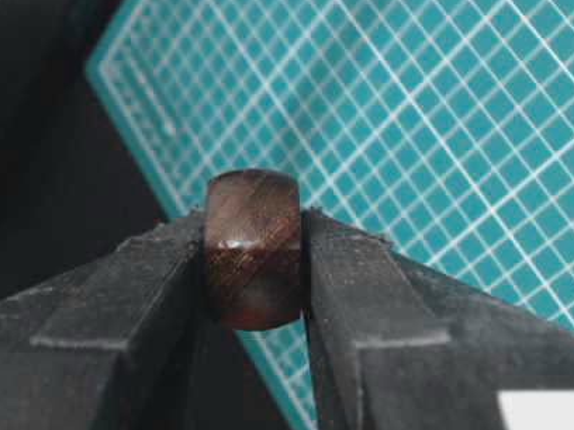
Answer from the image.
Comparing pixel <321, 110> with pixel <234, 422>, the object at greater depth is pixel <234, 422>.
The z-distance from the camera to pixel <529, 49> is 0.29 metres.
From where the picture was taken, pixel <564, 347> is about 0.08 metres away.
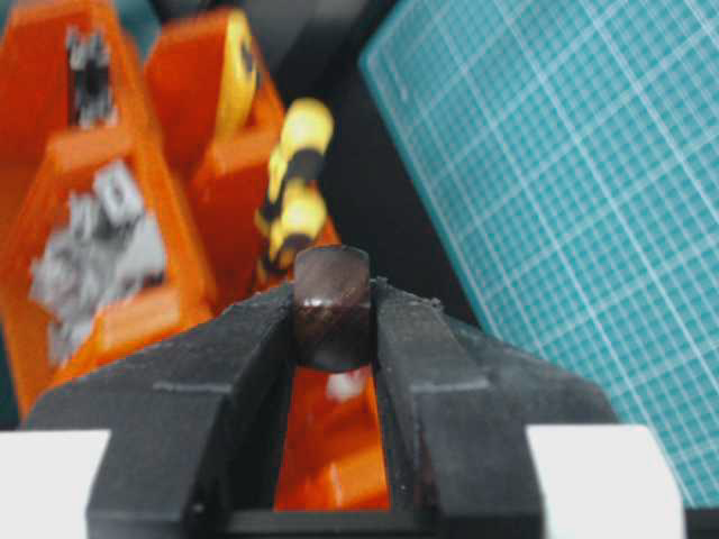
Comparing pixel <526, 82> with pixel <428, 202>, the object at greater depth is pixel <428, 202>.
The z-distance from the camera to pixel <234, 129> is 0.49 metres.
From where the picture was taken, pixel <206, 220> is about 0.48 metres away.
